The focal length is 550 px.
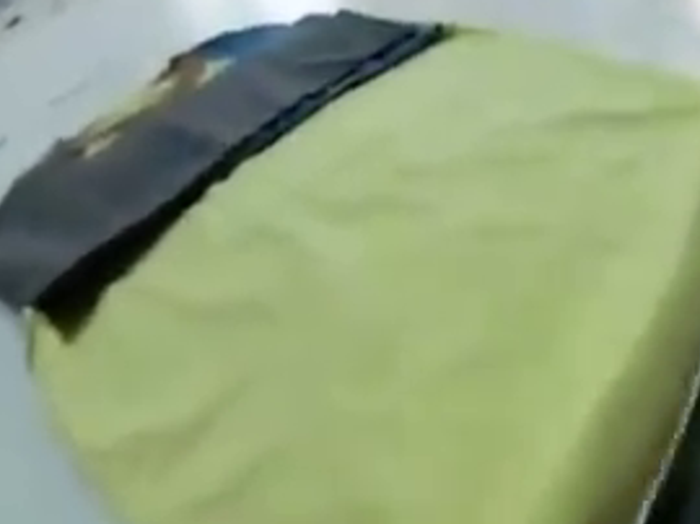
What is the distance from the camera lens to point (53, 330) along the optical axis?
224 mm

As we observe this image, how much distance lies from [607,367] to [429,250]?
8.7cm

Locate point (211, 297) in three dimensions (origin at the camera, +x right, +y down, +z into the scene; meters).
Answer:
(-0.055, 0.012, 0.214)

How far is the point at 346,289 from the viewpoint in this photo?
203mm

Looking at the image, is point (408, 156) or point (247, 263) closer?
point (247, 263)

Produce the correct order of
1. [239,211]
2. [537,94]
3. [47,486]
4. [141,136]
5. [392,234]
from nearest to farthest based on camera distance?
[47,486] < [392,234] < [239,211] < [537,94] < [141,136]

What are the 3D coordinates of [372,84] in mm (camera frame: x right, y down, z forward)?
(9, -109, 327)

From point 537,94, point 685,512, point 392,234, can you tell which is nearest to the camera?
point 685,512

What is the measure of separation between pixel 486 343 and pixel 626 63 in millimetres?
252

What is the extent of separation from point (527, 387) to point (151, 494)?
0.12 meters

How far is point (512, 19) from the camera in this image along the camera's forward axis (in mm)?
395

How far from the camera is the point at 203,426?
172 millimetres

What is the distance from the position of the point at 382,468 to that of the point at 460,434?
2.5cm

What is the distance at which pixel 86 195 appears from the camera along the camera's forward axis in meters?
0.29

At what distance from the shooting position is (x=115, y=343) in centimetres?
20.8

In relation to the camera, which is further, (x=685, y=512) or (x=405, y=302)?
(x=405, y=302)

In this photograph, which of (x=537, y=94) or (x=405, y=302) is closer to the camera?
(x=405, y=302)

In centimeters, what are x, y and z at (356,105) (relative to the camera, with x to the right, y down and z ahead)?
(0.0, -9.0, 30.9)

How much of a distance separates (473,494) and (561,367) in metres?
0.05

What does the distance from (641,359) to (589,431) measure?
0.101 feet

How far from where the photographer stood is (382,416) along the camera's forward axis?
0.532 ft

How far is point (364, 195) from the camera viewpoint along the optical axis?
242 mm

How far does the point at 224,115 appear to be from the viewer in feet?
1.07
